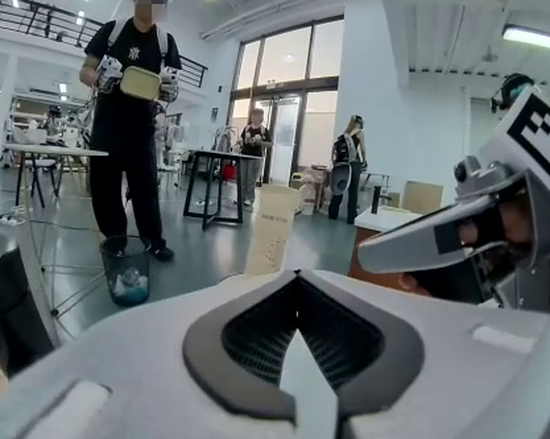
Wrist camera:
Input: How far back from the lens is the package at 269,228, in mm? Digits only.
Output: 250
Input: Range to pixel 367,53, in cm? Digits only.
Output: 259.7
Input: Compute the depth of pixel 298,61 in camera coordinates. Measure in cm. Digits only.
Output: 383.5
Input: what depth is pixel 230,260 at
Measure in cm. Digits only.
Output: 145.2
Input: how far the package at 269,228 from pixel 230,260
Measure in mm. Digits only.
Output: 1274
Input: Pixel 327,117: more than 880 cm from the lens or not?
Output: no
